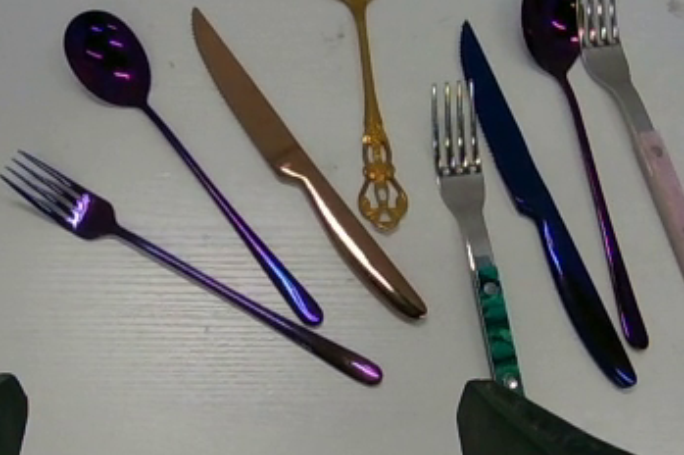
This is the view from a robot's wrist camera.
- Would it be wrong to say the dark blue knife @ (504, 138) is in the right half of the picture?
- no
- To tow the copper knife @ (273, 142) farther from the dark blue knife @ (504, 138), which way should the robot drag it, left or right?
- left
